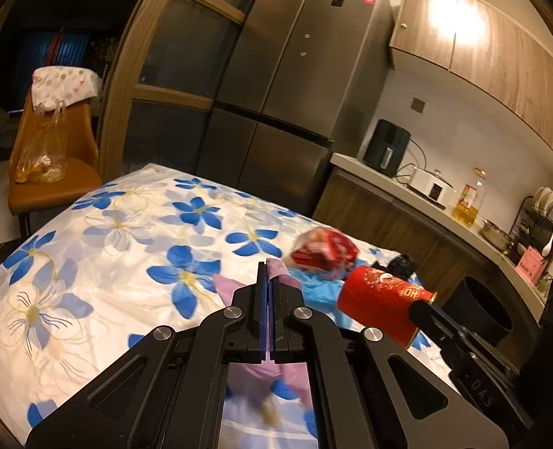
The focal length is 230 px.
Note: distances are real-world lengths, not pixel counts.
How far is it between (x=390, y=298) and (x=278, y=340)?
0.13 meters

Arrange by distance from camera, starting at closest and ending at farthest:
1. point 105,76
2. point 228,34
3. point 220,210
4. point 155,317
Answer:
point 155,317 < point 220,210 < point 105,76 < point 228,34

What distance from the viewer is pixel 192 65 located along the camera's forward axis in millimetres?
927

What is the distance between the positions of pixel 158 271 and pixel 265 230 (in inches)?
9.00

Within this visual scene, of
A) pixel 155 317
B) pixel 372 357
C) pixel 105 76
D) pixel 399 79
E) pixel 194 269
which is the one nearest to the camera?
pixel 372 357

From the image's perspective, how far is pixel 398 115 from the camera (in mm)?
1209

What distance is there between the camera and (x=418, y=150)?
3.906 ft

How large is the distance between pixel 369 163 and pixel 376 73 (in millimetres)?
525

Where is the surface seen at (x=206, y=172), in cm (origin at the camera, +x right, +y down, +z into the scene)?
(-40.8, -30.1, 124.0)

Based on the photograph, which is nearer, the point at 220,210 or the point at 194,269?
the point at 194,269

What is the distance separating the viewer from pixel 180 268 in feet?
0.81

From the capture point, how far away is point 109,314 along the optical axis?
0.15 metres

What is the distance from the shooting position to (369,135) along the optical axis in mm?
1355

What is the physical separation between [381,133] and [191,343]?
1328mm

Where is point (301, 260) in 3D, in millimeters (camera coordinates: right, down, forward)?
(34, 49, 302)

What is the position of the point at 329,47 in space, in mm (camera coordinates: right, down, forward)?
(236, -751, 722)

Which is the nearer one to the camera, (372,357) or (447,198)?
(372,357)

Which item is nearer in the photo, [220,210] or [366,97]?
[220,210]

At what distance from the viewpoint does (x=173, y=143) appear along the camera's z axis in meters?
1.12

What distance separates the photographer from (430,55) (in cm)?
72.6

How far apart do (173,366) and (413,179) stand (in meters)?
1.31

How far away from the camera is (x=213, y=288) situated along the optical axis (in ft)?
0.81

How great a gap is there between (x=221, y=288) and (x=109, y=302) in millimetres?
129
